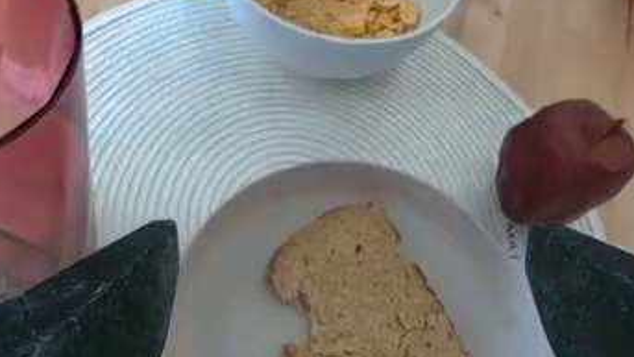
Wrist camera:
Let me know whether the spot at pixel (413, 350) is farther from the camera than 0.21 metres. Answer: yes
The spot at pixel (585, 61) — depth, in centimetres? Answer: 43.4 centimetres
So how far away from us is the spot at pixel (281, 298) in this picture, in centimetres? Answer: 29.7 centimetres
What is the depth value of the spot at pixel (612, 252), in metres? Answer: 0.092 metres
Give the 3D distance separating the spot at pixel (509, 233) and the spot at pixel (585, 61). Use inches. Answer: 6.5 inches
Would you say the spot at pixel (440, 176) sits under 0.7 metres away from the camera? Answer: yes
